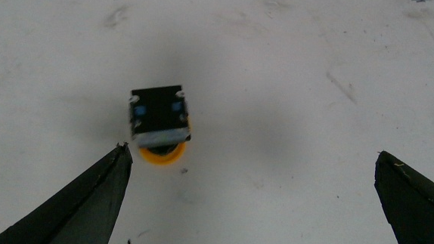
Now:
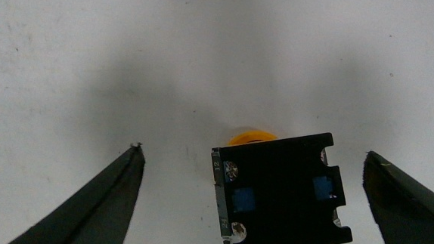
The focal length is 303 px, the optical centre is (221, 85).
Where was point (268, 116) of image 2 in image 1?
hidden
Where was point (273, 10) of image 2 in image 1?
[177, 54]
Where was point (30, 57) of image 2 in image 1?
[18, 76]
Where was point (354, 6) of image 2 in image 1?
[225, 53]
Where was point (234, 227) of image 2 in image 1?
[135, 121]
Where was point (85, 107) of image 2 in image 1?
[53, 107]
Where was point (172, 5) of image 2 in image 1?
[116, 50]
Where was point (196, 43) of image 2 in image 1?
[129, 71]
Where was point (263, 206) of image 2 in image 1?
[149, 113]
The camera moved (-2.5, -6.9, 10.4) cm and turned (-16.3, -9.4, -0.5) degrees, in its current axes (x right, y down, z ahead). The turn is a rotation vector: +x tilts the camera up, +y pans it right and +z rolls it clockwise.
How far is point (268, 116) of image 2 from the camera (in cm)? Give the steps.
In image 1: hidden, so can't triangulate
Estimated depth ≈ 16.2 cm
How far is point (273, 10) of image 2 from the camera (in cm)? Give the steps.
In image 1: (177, 54)
Lens distortion: small
With the camera's turn undone = (177, 54) rotated by (16.3, 9.4, 0.5) degrees = (227, -38)
Shift in y = -38 − 10 = -48 px
Pixels from centre = -38 − 85 = -123 px
Depth = (focal length × move down − pixels from centre × move ahead) / shift = (303 × (-6.9) − (-123) × 10.4) / (-48) = (-2090.7 − (-1279.2)) / (-48) = -811.5 / (-48) = 16.9 cm
